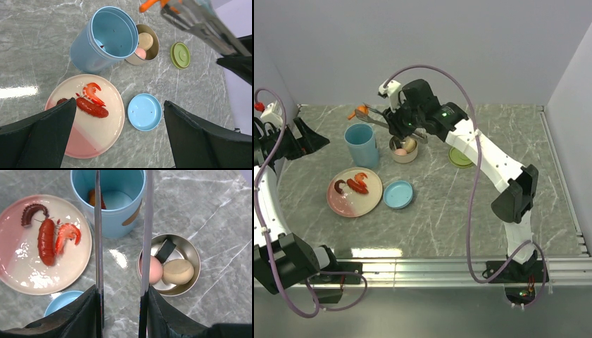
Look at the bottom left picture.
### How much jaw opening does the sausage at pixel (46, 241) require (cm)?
Probably around 3 cm.

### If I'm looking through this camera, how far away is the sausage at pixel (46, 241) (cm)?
Roughly 38 cm.

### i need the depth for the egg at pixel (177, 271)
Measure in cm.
37 cm, roughly.

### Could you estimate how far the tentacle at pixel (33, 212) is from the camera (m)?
Around 0.41 m.

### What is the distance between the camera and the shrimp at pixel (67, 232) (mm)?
I'd estimate 403 mm.

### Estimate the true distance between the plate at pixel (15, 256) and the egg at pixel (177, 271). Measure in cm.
Around 33 cm, point to point.

